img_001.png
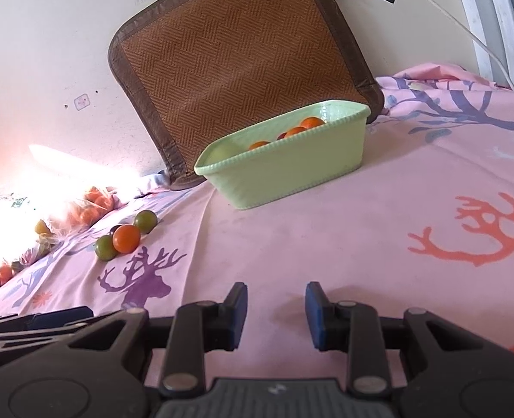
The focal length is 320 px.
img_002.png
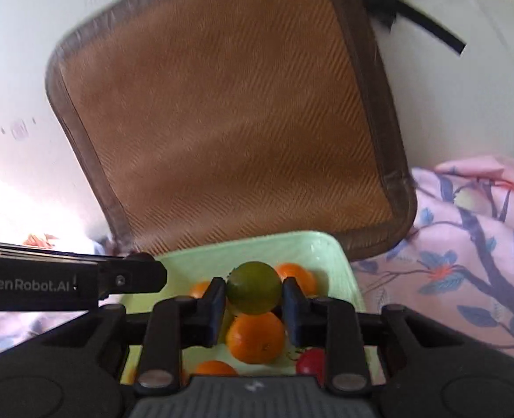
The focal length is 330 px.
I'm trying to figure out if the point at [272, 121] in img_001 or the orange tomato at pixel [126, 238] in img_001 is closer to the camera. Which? The orange tomato at pixel [126, 238] in img_001 is nearer.
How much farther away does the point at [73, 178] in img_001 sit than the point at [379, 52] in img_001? Around 4.2 inches, I think.
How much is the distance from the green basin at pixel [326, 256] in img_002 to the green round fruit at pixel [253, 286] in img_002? Best guess: 4.8 inches.
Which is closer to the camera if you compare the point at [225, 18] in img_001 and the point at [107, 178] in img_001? The point at [225, 18] in img_001 sits closer.
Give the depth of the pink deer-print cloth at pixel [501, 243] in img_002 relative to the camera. 9.6 inches from the camera.
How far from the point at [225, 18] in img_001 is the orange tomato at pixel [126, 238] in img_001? Estimated: 14.8 inches.
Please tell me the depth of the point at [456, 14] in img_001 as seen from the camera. It's 17.4 inches away.
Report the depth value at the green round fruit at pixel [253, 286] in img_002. Somewhere near 5.4 inches.
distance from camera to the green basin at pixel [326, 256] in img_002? Somewhere near 9.7 inches.
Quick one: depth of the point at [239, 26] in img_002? 11.7 inches.
